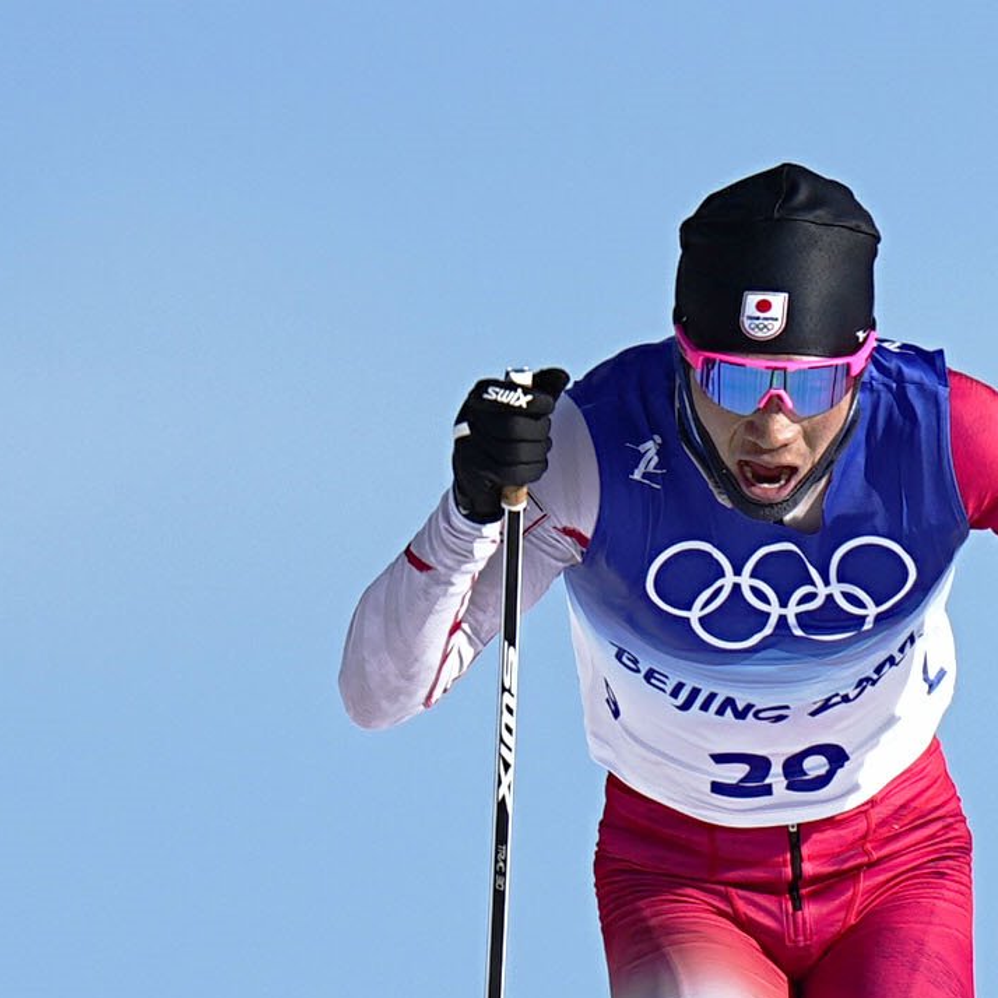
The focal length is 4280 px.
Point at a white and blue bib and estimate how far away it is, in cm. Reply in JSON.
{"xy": [765, 605], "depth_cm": 375.4}
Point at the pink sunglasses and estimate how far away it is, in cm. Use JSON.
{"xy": [773, 376], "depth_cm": 367.9}
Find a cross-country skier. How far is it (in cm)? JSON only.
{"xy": [784, 763], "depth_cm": 383.2}
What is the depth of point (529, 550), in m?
3.860
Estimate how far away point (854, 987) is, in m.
3.771
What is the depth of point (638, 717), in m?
3.873
